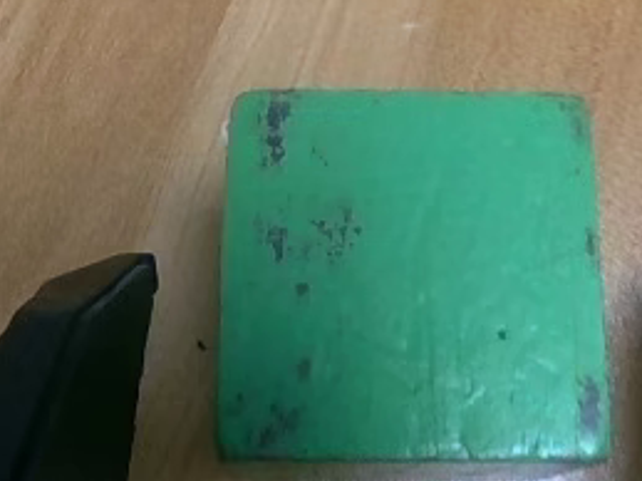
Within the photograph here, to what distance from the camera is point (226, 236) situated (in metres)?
0.101

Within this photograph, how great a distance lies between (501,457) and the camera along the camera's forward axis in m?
0.093

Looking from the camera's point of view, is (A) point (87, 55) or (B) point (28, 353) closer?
(B) point (28, 353)

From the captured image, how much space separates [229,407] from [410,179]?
1.16 inches

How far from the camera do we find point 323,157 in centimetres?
10.2

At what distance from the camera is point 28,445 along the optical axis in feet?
0.264

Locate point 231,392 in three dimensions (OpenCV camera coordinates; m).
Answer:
(-0.009, 0.015, 0.096)

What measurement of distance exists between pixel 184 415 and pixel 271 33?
0.060 m

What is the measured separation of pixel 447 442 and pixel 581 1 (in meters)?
0.088

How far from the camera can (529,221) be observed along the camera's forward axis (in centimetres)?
9.9

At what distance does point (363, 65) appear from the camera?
0.493 ft

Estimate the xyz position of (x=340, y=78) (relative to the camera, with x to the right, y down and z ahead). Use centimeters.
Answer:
(0.3, -2.5, 15.0)

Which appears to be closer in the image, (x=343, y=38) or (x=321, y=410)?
(x=321, y=410)

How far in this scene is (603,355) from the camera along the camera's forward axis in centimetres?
9.5

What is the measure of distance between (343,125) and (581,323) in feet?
0.104

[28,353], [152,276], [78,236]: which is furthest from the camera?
[78,236]

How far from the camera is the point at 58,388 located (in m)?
0.087

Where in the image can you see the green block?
[412, 276]
